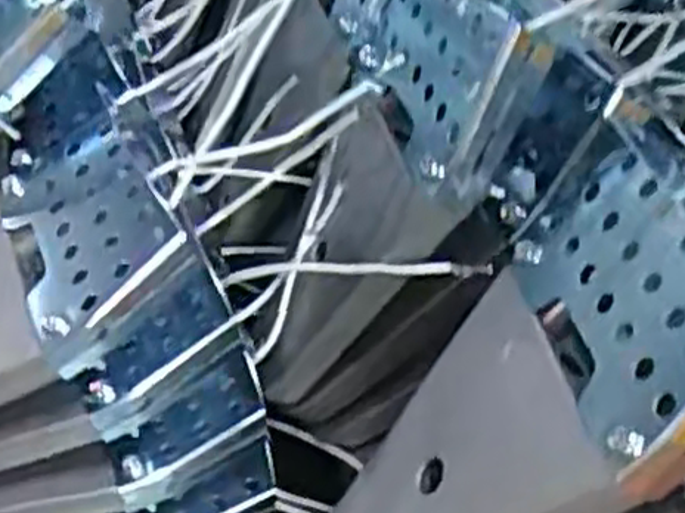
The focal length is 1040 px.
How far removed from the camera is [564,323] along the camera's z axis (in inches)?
9.20

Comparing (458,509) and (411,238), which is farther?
(411,238)

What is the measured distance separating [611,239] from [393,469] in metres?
0.077

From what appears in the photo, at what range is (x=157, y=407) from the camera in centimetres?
27.0

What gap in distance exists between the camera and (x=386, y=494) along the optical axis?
0.253m

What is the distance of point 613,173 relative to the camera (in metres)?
0.232

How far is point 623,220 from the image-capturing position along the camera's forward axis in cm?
22.2

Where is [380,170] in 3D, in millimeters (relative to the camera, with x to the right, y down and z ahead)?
(10, -22, 272)

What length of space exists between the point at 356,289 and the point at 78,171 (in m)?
0.081

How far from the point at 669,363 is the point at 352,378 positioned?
11.5 centimetres

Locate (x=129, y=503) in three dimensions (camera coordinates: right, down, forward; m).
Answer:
(-0.058, 0.067, 0.277)

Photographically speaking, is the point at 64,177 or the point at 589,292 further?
the point at 64,177

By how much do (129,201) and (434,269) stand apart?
3.07 inches

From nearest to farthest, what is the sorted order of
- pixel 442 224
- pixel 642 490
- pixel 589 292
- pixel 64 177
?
pixel 642 490, pixel 589 292, pixel 442 224, pixel 64 177

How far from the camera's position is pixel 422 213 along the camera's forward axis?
251mm

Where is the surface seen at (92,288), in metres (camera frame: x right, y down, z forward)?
(-0.061, 0.008, 0.249)

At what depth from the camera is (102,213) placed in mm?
261

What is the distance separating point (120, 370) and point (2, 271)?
43 mm

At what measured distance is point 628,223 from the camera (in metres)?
0.221

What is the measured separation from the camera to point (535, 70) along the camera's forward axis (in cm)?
24.0

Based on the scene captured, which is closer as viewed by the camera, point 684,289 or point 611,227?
point 684,289

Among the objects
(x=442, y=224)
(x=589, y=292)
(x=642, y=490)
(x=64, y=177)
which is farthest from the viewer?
(x=64, y=177)

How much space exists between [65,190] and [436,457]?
12.1 cm
